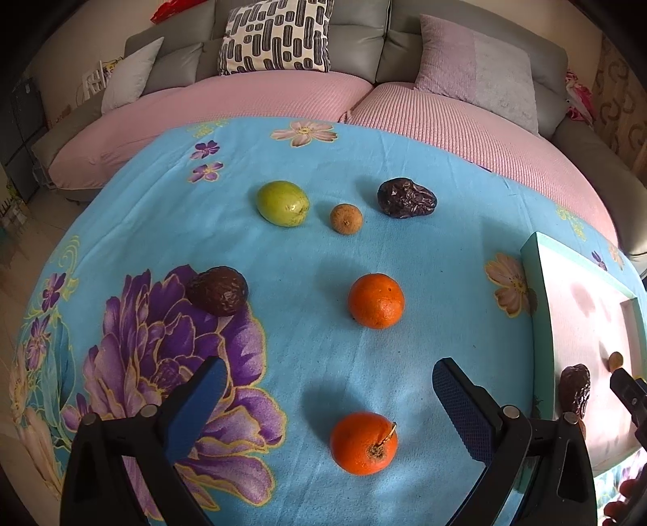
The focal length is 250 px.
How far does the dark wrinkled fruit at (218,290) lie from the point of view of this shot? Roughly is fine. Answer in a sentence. In this image, the depth of the dark wrinkled fruit at (218,290) is roughly 0.14 meters.
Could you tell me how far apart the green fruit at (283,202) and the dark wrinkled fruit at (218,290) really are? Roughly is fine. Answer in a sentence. Going straight from the green fruit at (283,202) to the dark wrinkled fruit at (218,290) covers 0.09 meters.
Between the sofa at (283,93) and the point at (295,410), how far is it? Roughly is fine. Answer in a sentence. The real-world distance between the point at (295,410) and the sofa at (283,93) is approximately 0.57 meters.
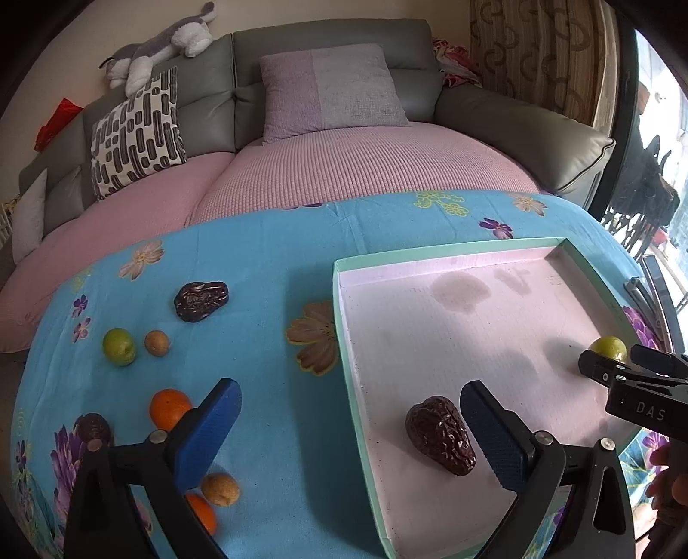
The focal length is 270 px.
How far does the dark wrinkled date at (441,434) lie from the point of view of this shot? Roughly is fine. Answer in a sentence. In this image, the depth of the dark wrinkled date at (441,434) is roughly 0.13 meters.
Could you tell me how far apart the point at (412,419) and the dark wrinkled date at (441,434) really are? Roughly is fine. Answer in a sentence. Going straight from the point at (412,419) to the dark wrinkled date at (441,434) covers 0.02 meters.
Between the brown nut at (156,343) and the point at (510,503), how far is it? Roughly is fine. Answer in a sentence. The real-world distance between the point at (510,503) and the brown nut at (156,343) is approximately 0.31 meters.
